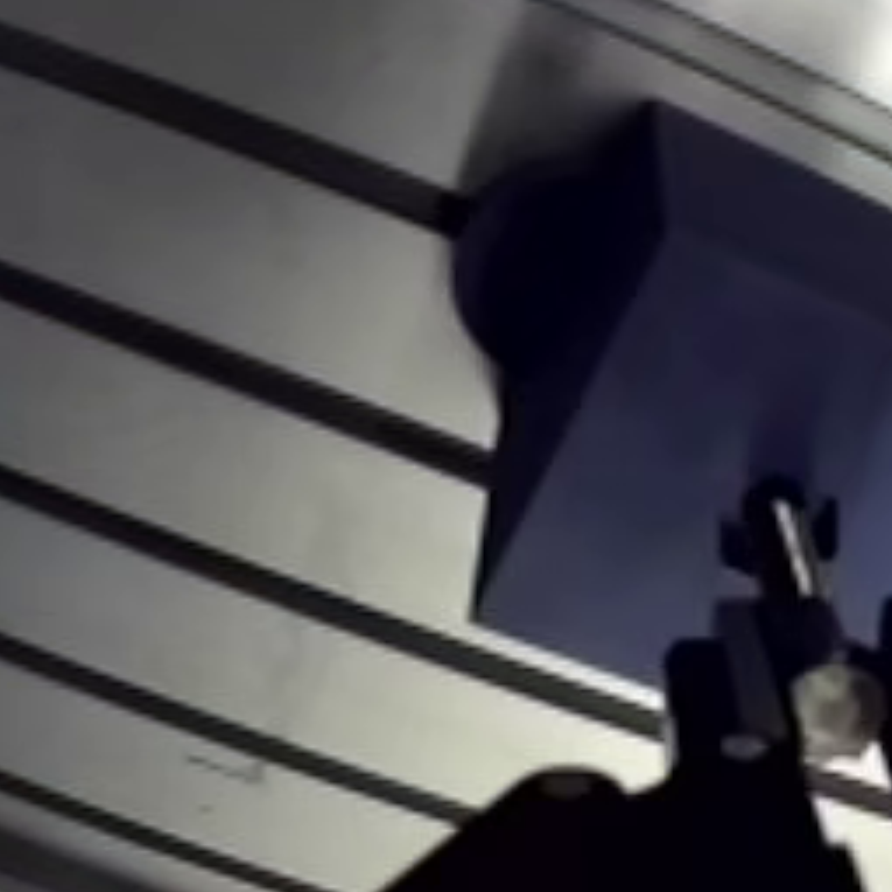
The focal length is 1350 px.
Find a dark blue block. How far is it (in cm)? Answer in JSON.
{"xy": [739, 330], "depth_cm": 18.7}
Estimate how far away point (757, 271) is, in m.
0.183
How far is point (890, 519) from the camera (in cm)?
20.4
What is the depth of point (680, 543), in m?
0.207
